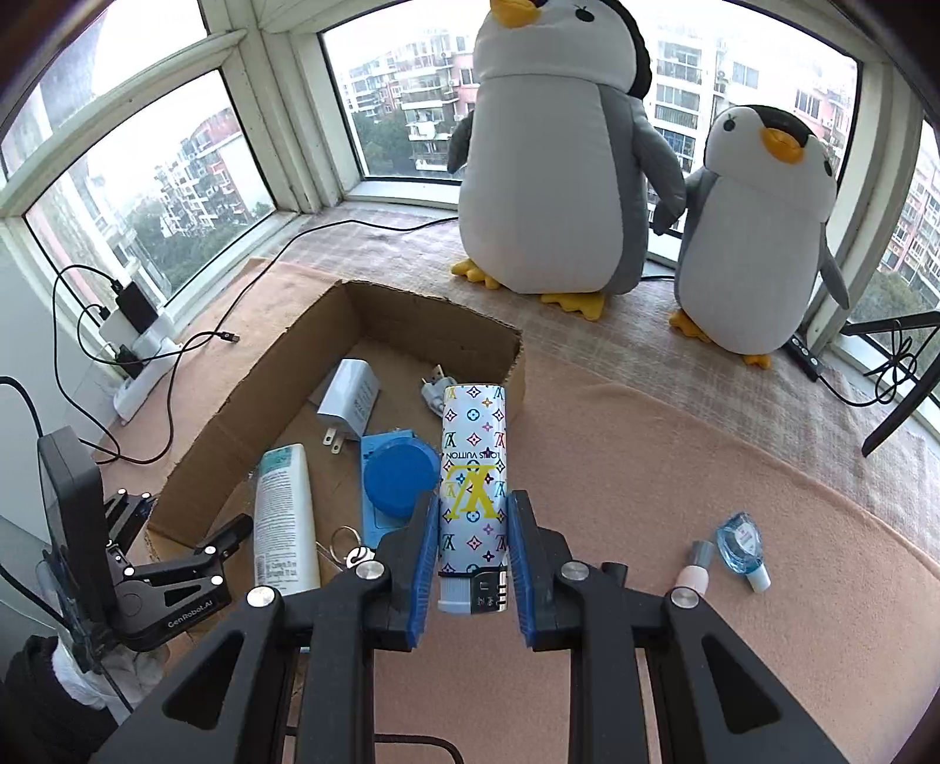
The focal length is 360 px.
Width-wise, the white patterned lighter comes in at 0.8 inches.
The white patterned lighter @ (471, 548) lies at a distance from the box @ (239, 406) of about 8.3 inches.
